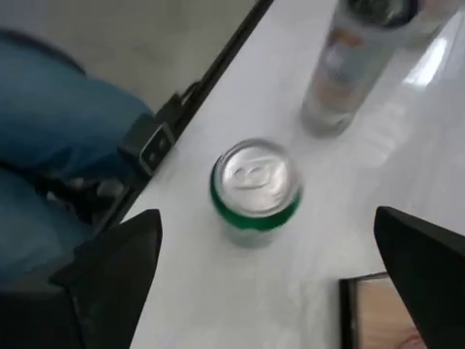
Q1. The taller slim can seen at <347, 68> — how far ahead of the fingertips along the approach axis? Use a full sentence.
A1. To be level with the taller slim can seen at <347, 68>, the gripper must still advance 169 mm.

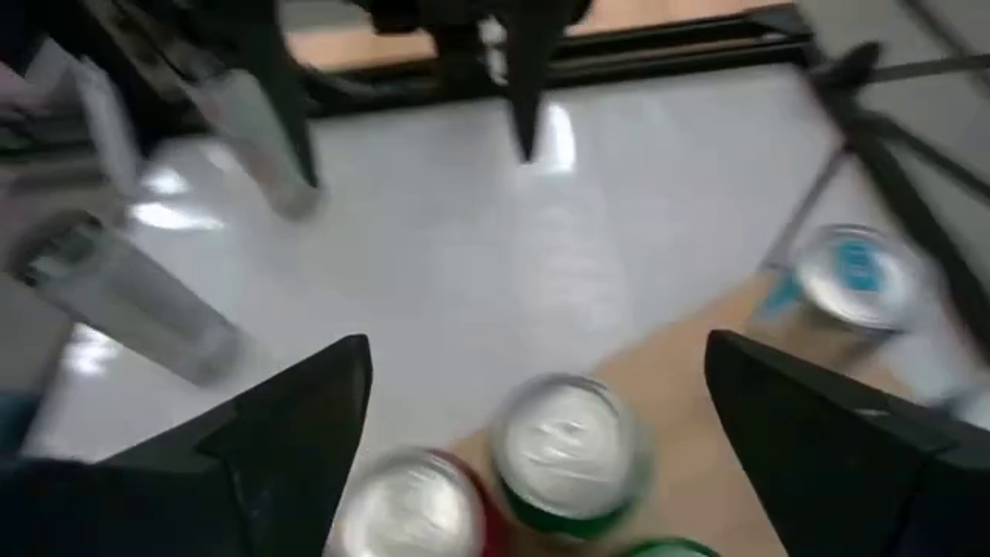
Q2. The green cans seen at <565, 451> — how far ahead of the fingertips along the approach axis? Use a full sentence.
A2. To be level with the green cans seen at <565, 451>, the gripper must still advance 64 mm.

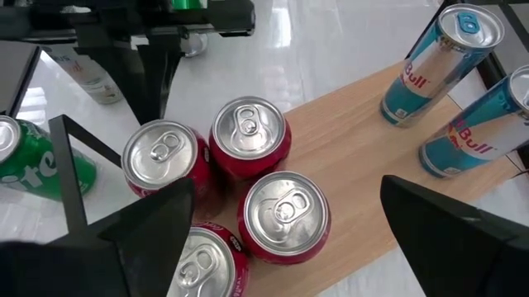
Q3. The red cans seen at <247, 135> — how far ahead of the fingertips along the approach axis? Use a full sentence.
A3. To be level with the red cans seen at <247, 135>, the gripper must still advance 91 mm.

